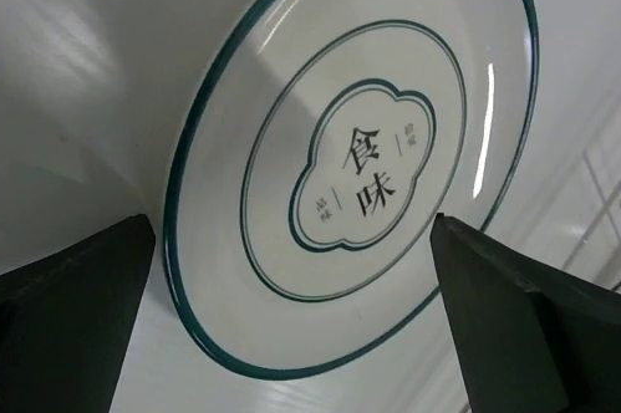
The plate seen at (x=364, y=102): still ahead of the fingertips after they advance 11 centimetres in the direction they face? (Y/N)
N
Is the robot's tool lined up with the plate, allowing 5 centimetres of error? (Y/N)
Y
